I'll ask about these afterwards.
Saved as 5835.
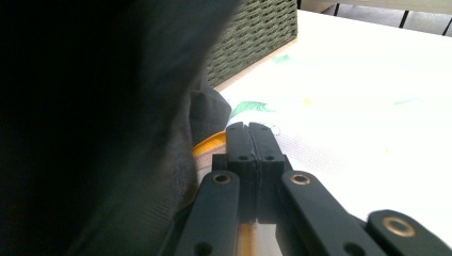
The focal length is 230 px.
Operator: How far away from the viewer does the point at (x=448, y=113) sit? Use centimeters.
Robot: 23.5
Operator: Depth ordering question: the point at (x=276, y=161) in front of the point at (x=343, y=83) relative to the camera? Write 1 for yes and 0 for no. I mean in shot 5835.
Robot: 1
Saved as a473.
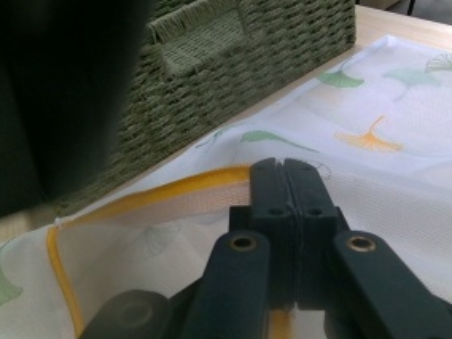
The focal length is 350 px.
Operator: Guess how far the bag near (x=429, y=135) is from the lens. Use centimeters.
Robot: 28.1
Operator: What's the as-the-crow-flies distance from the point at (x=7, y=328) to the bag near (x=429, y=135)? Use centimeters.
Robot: 35.3
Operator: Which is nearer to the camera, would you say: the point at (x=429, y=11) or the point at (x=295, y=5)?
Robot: point at (x=295, y=5)
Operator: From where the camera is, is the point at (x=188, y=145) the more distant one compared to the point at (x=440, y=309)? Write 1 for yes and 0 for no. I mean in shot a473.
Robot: 1
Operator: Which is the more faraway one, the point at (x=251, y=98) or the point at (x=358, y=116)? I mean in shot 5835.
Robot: point at (x=251, y=98)
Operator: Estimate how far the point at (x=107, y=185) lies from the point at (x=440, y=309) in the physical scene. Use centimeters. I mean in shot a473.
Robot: 31.8
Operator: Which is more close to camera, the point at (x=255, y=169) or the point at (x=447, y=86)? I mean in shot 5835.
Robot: point at (x=255, y=169)
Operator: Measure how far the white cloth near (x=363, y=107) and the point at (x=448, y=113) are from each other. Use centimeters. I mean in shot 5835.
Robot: 7.6
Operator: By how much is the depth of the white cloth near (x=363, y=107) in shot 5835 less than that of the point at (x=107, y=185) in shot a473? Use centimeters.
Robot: 6.6
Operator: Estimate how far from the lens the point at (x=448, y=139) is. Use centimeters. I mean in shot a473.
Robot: 27.3
